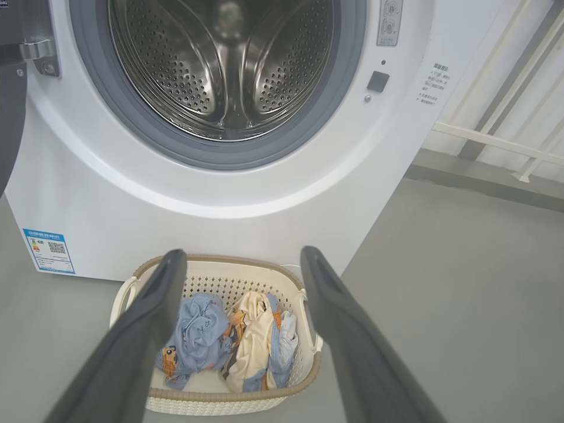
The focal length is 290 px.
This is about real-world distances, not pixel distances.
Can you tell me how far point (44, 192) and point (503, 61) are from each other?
61.03 inches

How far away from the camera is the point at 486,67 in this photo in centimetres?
118.3

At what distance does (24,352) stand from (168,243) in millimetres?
279

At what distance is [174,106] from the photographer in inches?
14.92

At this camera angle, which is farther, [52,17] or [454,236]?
[454,236]

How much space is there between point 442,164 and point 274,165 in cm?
120.4

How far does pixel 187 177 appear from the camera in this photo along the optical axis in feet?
1.382

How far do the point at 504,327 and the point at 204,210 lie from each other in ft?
2.591

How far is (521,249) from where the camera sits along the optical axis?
1074mm

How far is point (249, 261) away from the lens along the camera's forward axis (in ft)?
1.705

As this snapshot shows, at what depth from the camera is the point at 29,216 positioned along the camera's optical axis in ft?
1.343

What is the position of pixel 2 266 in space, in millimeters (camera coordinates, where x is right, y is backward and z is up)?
(-537, -495, -108)

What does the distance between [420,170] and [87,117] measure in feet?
4.264

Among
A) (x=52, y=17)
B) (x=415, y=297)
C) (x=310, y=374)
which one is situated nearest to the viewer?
(x=52, y=17)

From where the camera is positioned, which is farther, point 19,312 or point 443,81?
point 19,312

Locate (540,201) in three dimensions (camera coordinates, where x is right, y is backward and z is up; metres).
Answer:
(1.155, -1.387, 0.044)

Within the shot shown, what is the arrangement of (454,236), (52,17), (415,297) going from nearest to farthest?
(52,17) → (415,297) → (454,236)

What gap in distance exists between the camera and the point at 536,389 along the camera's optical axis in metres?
0.640

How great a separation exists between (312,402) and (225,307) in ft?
0.710

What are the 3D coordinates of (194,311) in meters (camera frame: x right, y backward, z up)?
(-0.133, -0.433, -0.153)

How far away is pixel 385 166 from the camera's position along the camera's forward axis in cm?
43.1

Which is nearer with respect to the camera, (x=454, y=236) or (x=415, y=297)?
(x=415, y=297)

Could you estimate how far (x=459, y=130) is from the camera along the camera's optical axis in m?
1.347
